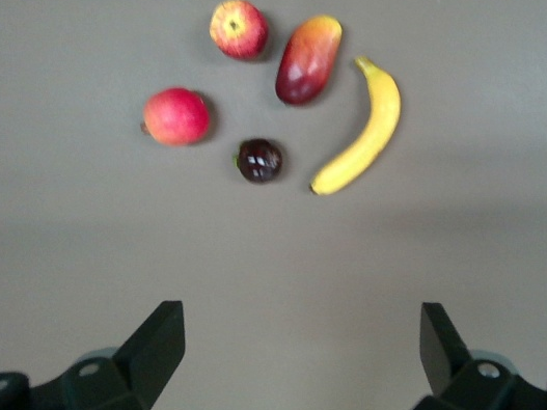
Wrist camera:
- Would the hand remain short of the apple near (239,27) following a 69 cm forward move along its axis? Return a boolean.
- False
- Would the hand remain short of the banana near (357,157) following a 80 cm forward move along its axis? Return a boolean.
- False
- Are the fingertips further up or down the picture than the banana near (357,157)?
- Down.
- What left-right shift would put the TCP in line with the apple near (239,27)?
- 9.6 cm left.
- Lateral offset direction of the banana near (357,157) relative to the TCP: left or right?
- Right.
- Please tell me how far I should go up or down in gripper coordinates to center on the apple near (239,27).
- 20.7 cm up.
